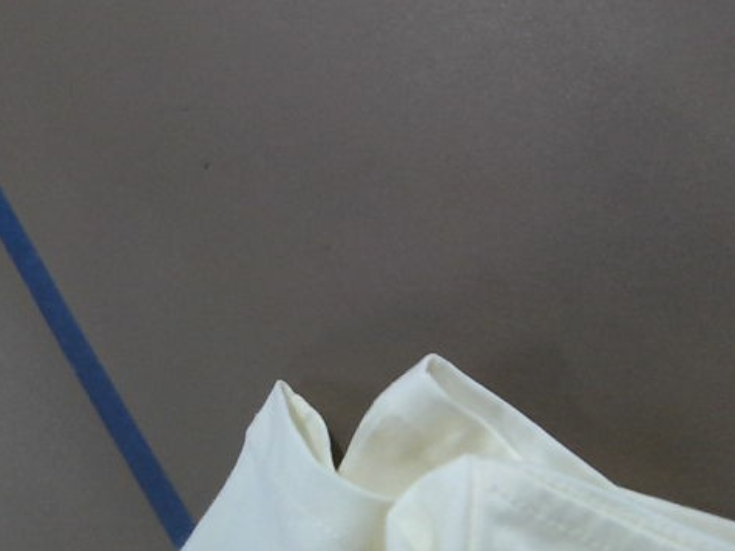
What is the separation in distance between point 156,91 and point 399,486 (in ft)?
0.49

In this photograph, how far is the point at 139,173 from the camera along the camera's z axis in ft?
0.79

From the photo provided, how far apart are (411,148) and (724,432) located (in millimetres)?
112

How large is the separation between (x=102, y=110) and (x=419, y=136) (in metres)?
0.11

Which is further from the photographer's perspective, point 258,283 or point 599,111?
point 258,283

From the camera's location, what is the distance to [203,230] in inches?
9.06

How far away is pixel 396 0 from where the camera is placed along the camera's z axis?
8.45 inches

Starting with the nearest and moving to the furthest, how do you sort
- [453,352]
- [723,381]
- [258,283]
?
[723,381] → [453,352] → [258,283]

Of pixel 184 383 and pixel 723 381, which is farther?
pixel 184 383

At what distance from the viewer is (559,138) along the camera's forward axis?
196mm

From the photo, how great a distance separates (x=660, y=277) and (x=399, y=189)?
7.5 cm

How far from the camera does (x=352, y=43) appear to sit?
0.22m

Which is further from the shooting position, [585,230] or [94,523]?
[94,523]

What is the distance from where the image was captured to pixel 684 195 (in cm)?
18.5

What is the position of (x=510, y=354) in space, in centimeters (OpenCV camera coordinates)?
(3.9, 2.2, 19.6)

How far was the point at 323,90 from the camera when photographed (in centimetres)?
22.0

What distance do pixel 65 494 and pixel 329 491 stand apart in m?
0.11

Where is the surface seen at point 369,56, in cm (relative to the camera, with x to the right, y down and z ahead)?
(0.1, -6.7, 21.6)

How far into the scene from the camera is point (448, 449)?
186 mm

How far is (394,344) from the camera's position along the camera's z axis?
0.678ft

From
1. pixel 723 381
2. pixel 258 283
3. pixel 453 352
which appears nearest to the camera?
pixel 723 381

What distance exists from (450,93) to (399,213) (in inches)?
1.49

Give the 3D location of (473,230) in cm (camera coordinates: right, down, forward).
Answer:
(3.0, -1.3, 20.2)
